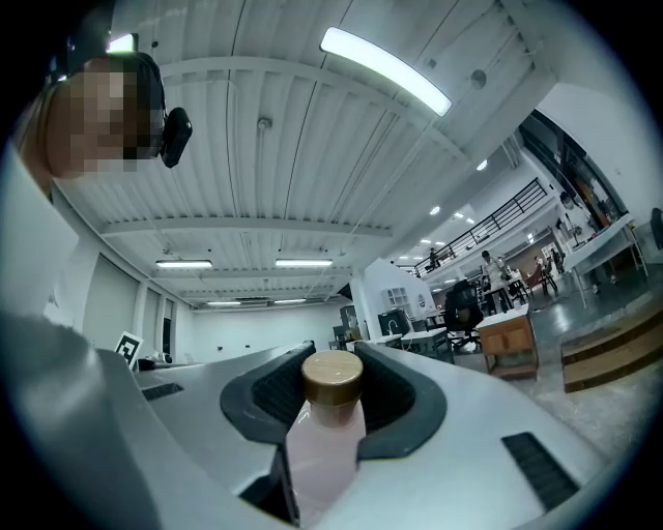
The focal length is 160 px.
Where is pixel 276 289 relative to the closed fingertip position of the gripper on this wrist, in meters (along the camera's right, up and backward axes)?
(-2.009, -0.767, -4.953)

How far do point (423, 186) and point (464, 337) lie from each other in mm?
2770

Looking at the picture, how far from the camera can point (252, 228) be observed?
2.09m

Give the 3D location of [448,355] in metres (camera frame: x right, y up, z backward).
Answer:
(1.797, -1.448, -1.970)

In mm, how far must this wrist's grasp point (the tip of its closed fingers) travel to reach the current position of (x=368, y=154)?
2059

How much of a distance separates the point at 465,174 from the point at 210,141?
319.7cm

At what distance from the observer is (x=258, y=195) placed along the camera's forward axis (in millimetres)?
1827

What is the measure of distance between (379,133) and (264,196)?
1592mm

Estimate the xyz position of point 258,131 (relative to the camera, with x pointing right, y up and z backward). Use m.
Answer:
(-0.741, 1.284, -1.138)

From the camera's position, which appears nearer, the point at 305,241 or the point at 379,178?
the point at 379,178

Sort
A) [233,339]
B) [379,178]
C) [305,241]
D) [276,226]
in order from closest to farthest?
1. [379,178]
2. [276,226]
3. [305,241]
4. [233,339]

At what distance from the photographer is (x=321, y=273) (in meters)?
4.31

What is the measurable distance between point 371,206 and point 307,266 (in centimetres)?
251.6

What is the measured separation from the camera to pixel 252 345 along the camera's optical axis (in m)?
4.67

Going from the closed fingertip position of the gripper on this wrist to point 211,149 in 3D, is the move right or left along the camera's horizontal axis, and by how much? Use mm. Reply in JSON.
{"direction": "left", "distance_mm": 1262}

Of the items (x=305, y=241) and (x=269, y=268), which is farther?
(x=269, y=268)

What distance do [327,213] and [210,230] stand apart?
5.940 feet

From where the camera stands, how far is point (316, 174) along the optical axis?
1753 mm

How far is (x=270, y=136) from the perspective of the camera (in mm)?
1214

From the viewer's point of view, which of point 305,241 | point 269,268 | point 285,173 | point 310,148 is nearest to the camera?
point 310,148

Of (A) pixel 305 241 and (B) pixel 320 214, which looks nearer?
(B) pixel 320 214

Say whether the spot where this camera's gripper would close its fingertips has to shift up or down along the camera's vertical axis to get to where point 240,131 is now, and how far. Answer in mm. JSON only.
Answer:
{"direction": "up", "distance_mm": 1329}

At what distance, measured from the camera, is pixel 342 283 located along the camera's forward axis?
5.18 m

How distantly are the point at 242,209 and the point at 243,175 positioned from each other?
0.58 m

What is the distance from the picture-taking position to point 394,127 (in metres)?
1.30

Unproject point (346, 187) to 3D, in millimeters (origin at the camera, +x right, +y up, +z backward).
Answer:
(151, 1073, -2027)

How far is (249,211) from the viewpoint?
202.7 centimetres
